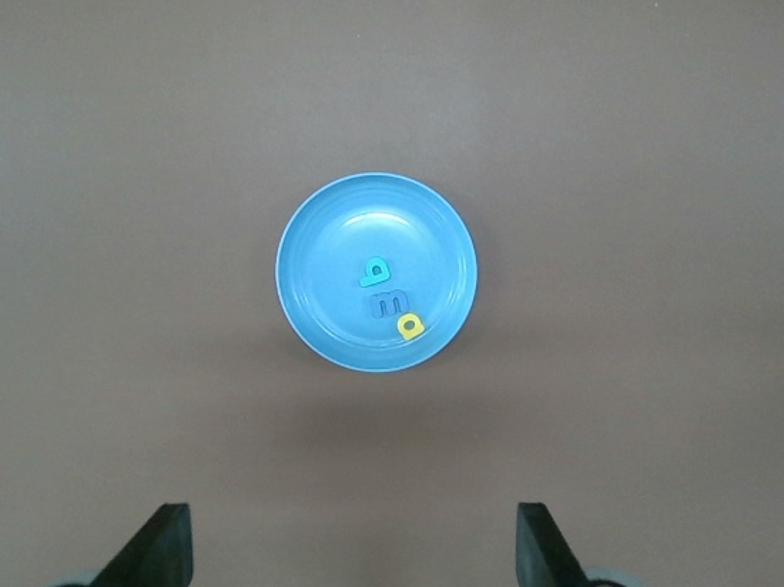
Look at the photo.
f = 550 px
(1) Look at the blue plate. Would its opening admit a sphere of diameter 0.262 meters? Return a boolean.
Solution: false
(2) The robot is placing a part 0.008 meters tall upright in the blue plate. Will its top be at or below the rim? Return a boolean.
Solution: true
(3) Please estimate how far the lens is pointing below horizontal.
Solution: 82°
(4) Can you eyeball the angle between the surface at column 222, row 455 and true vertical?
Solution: 90°
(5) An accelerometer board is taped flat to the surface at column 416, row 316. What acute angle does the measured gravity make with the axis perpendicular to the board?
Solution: 7°
